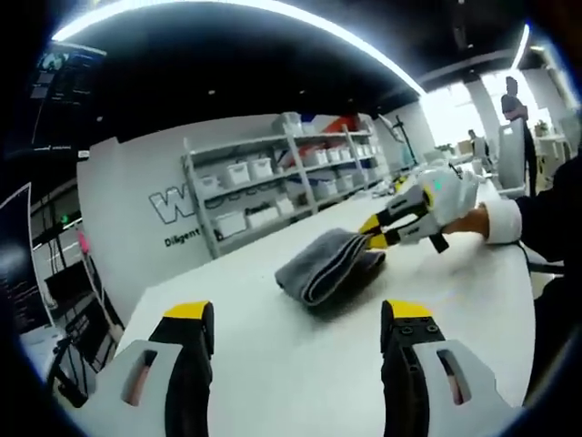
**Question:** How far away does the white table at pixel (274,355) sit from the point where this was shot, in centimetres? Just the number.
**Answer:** 21.2

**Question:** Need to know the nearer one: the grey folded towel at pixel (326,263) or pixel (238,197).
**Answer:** grey folded towel at pixel (326,263)

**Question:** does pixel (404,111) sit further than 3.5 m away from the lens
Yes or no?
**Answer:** Yes.

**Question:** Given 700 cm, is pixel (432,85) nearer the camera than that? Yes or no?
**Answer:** Yes.

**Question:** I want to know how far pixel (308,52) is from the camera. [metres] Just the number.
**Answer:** 2.011

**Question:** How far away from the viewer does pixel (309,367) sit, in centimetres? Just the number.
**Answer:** 17.6

